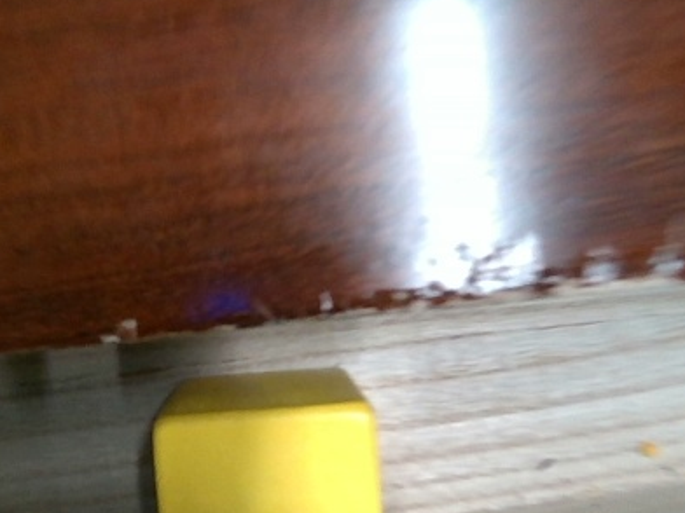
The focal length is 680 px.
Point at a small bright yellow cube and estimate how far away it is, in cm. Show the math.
Pixel: (268, 458)
Endpoints: (160, 505), (379, 486)
Apparent size = √((379 − 160)² + (505 − 486)²) = 220 px
Real size ≈ 4.9 cm
Distance = focal length × real size / apparent size = 680 × 4.9 / 220 = 15.1 cm
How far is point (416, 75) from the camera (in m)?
0.097
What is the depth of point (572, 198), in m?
0.102
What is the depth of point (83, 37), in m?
0.092
